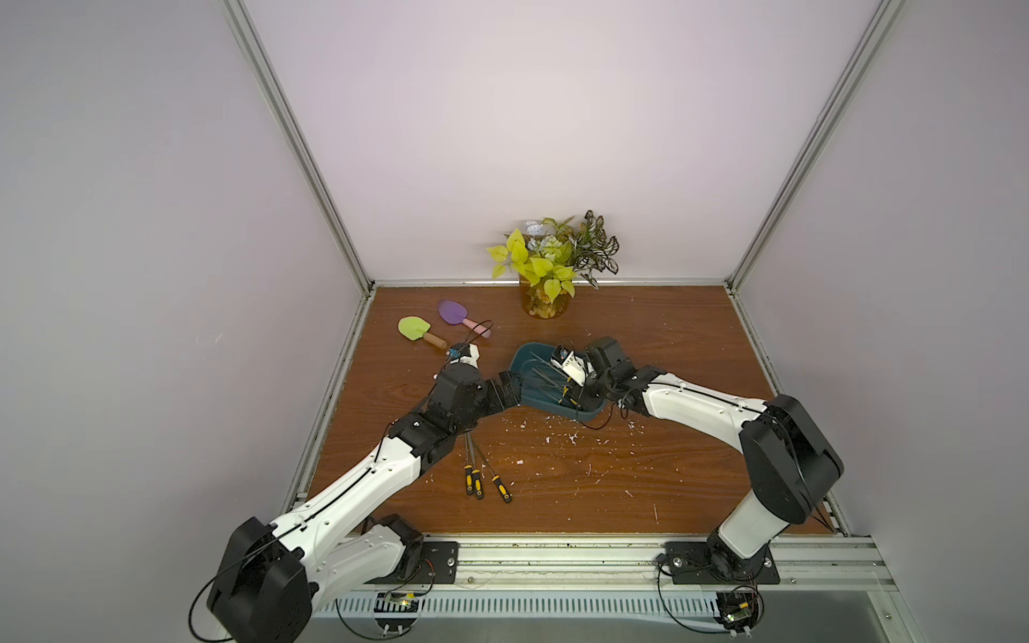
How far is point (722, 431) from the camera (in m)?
0.525
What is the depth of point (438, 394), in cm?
61.0
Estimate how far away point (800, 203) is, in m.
0.979
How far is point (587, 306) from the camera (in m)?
1.170
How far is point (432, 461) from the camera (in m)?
0.575
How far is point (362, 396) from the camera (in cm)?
99.8
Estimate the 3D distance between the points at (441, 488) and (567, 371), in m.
0.374
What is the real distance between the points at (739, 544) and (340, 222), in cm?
115.6
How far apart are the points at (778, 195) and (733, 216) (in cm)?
11.2
